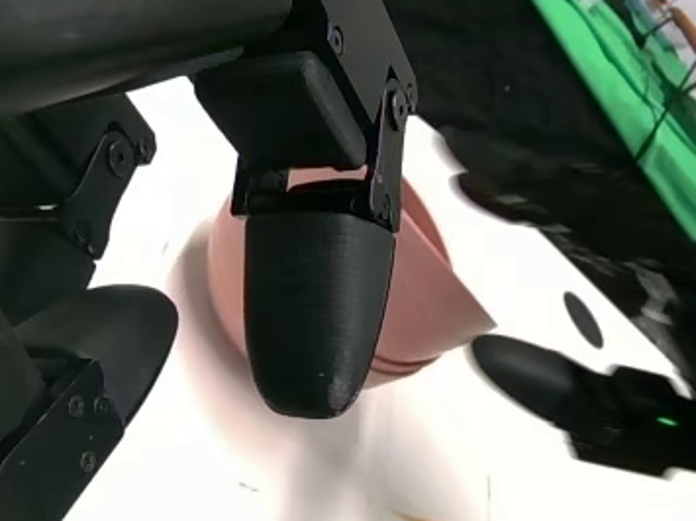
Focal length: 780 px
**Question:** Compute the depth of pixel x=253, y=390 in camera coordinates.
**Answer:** It's 341 mm away.

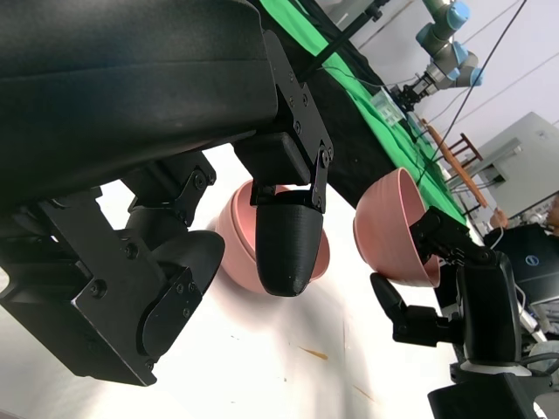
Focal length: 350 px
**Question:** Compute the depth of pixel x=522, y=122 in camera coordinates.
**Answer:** It's 1598 mm away.

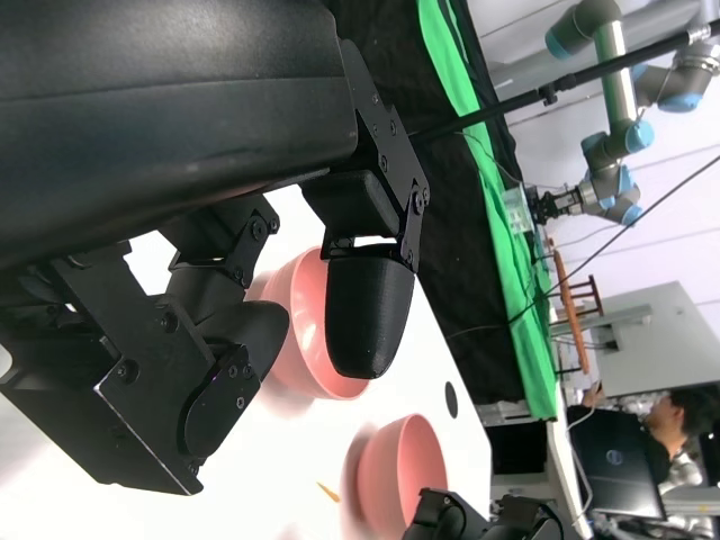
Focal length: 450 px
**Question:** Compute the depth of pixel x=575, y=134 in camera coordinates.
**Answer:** It's 1899 mm away.

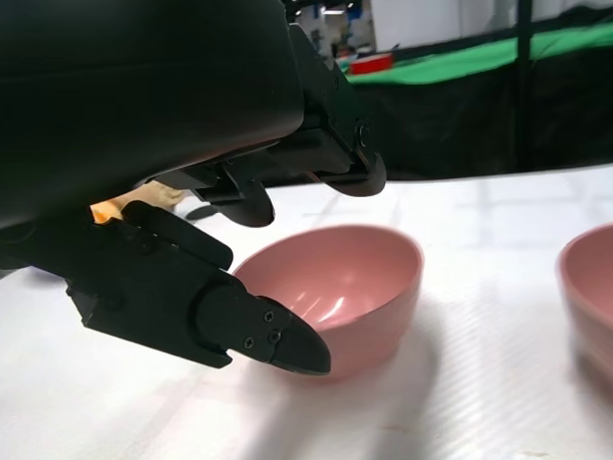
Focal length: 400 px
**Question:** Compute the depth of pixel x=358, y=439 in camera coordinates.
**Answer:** It's 188 mm away.

